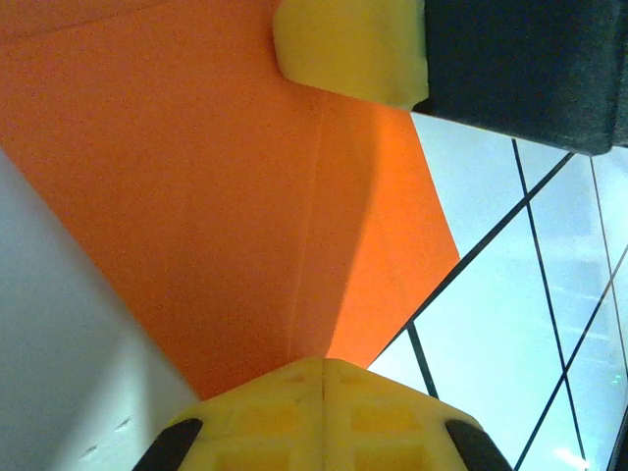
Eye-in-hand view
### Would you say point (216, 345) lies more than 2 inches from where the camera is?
yes

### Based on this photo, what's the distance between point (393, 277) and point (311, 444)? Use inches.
approximately 2.7 inches

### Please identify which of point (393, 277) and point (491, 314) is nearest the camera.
point (393, 277)

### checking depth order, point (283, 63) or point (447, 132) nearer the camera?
point (283, 63)

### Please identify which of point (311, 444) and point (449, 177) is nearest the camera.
point (311, 444)

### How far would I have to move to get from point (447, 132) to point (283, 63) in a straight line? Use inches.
approximately 2.9 inches

